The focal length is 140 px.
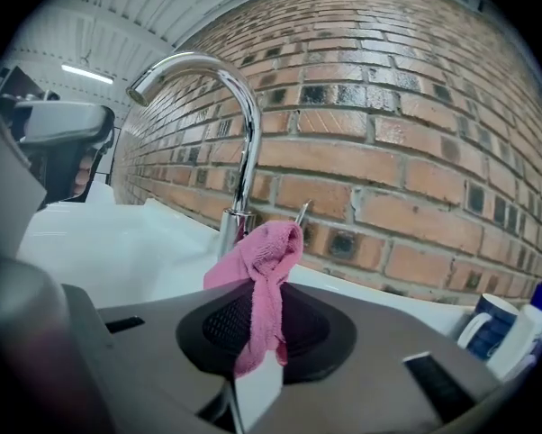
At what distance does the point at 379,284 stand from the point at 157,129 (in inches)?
37.45

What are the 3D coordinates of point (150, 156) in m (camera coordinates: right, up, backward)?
(-0.573, 0.286, -0.485)

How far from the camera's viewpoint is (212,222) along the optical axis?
0.290m

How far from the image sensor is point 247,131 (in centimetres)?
14.5

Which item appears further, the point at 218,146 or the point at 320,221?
the point at 218,146

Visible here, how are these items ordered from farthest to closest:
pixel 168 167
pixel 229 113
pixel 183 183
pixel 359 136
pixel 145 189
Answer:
pixel 145 189 → pixel 168 167 → pixel 183 183 → pixel 229 113 → pixel 359 136

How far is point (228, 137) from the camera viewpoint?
0.268m

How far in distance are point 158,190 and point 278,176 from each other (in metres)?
0.482

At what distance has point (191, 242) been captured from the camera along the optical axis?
269 mm

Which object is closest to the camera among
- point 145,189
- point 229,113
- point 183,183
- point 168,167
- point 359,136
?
point 359,136

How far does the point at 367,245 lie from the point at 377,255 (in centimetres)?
2.1

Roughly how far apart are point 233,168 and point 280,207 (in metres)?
0.130

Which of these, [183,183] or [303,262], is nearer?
[303,262]

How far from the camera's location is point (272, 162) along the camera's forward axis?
8.85 inches

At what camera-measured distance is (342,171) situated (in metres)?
0.178

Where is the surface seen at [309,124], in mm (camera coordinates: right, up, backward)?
(64, 153, -194)

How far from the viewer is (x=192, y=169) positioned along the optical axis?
0.324m

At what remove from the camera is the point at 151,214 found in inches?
14.64

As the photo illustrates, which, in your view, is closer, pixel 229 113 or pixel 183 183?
pixel 229 113

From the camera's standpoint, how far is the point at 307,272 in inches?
7.64

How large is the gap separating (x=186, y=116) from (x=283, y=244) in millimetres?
530

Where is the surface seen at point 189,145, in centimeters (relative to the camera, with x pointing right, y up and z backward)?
(-23.9, 20.9, -33.4)

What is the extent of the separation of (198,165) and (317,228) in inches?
12.54
